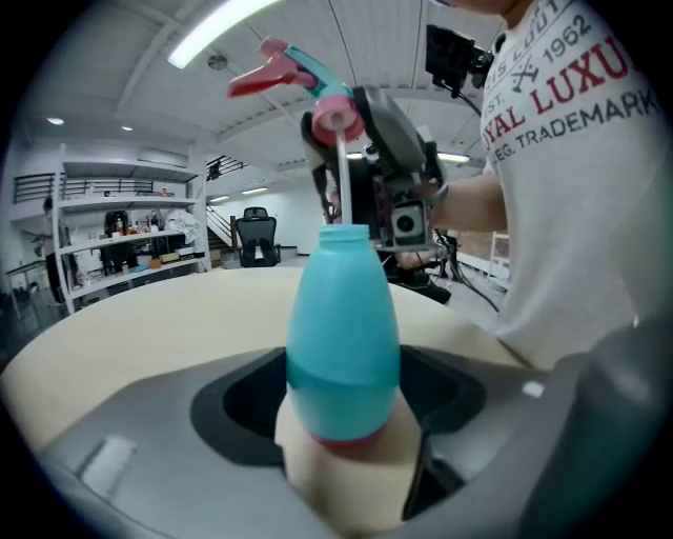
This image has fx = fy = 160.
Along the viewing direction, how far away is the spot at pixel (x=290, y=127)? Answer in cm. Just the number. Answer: 224
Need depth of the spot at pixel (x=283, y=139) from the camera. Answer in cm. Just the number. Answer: 260
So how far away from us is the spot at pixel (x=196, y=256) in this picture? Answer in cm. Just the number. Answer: 176
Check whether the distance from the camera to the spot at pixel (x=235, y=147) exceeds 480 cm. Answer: no
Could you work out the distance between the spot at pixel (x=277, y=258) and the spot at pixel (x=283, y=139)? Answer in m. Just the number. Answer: 2.58
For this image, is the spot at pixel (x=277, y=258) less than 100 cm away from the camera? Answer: no
